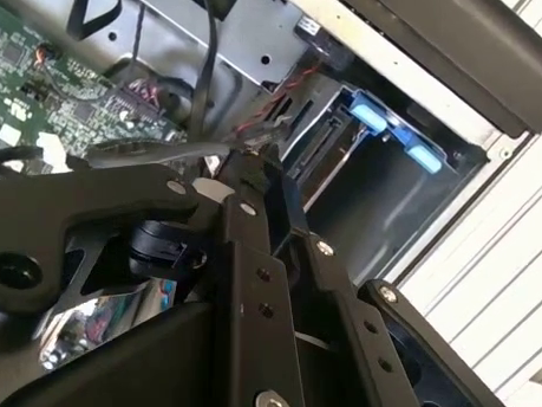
<question>How much deeper does the point at [215, 137] sit in the image than the point at [428, 239]? Tell me briefly.</question>
<answer>Around 5in deeper.</answer>
<question>What is the distance between the point at [230, 73] and the point at [428, 239], measured point to point? Answer in a sentence.</question>
<answer>I'd say 8in.</answer>
<question>The point at [406, 32] closer than 15in to the lens?</question>
<answer>yes</answer>
<question>how far away is the point at [322, 367] from the camera in this shot
Answer in a sentence.</question>
<answer>The point at [322, 367] sits about 3in away.</answer>
<question>which is nearer, the point at [287, 84] or the point at [230, 73]
Answer in a sentence.</question>
<answer>I'd say the point at [287, 84].</answer>
<question>What's the camera depth reading for the point at [273, 226]? Answer in a sentence.</question>
<answer>The depth is 5in.</answer>
<question>Measure the point at [273, 226] to the point at [215, 137], straight line. Tell me briefly.</question>
<answer>About 8in.</answer>
<question>how far away is the point at [406, 32] from the point at [287, 84]
Answer in a sentence.</question>
<answer>It's about 3in.</answer>
